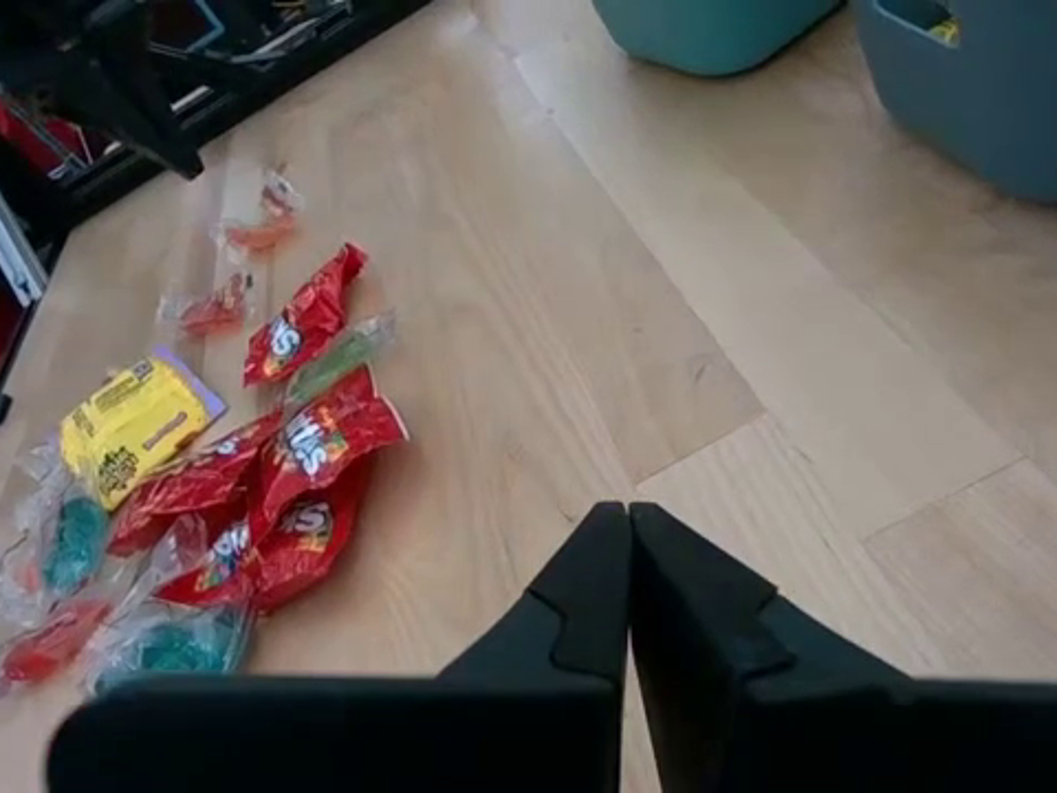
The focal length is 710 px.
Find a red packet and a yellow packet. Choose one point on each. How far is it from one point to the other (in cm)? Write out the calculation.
Red packet: pixel (289, 340), depth ≈ 35.3 cm
Yellow packet: pixel (153, 408), depth ≈ 36.0 cm
Offset in the image plane ≈ 8.0 cm
Depth offset = 36.0 − 35.3 = 0.7 cm
Total distance = √(offset in the image plane² + depth offset²) = √(8.0² + 0.7²) = 8.0 cm
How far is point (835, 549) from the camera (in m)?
0.19
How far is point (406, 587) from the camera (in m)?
0.24
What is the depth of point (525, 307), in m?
0.31
